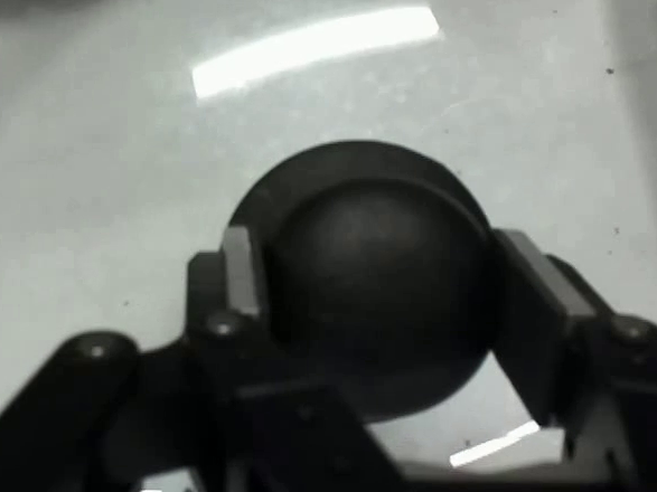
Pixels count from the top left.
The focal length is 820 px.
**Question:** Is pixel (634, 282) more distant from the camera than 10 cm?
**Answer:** yes

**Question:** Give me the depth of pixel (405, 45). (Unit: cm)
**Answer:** 28.3 cm from the camera.

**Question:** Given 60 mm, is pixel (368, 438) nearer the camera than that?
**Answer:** no

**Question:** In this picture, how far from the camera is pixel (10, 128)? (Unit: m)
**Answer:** Maybe 0.266 m.

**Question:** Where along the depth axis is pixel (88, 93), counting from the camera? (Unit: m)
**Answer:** Its depth is about 0.270 m.

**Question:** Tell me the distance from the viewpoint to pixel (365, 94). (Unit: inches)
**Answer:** Estimated at 11.0 in.

